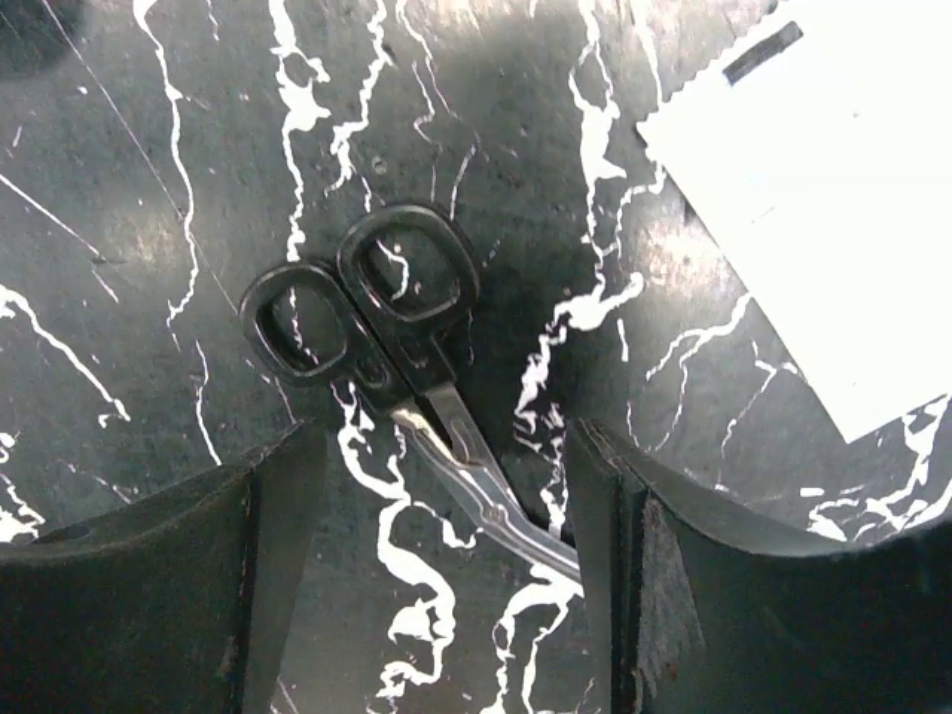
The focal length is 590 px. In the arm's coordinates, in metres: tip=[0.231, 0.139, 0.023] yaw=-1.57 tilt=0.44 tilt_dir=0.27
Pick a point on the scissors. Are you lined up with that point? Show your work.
Scissors: pixel (391, 356)
Spot straight below the gripper: (451, 405)
Error right in the picture ≈ -0.016 m
Error up in the picture ≈ 0.015 m
Picture right, in the arm's axes = (cos(yaw), sin(yaw)) = (cos(-1.57), sin(-1.57)) = (0.001, -1.000)
Picture up, in the arm's axes = (-sin(yaw), cos(yaw)) = (1.000, 0.001)
Move = error right · picture right + error up · picture up = -0.016 · (0.001, -1.000) + 0.015 · (1.000, 0.001) = (0.015, 0.016) m
Target = tip + move = (0.231, 0.139) + (0.015, 0.016) = (0.246, 0.155) m
Length of the move = √(0.015² + 0.016²) = 0.022 m
Lined up (within 0.02 m)? 0.022 ≥ 0.02, so no
